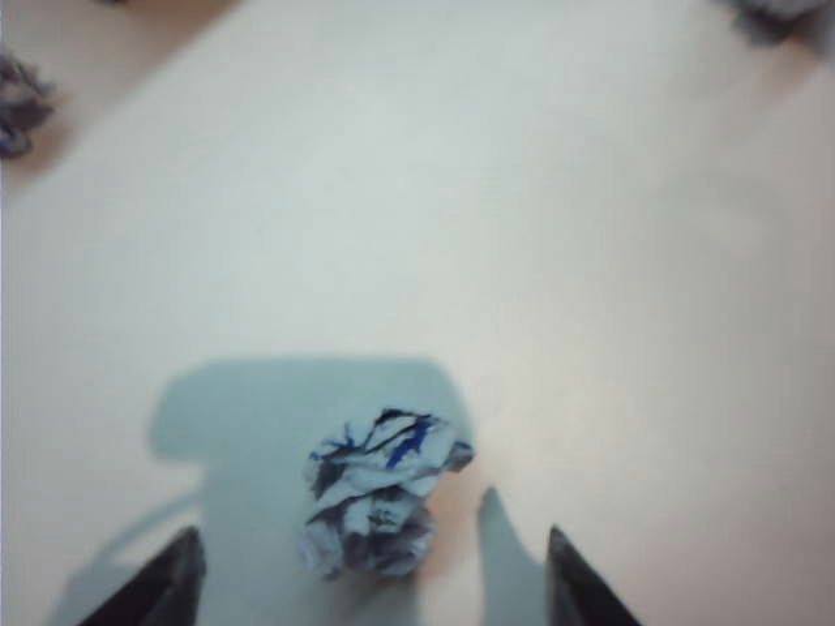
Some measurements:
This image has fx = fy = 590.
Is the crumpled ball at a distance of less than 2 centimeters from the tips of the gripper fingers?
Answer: No
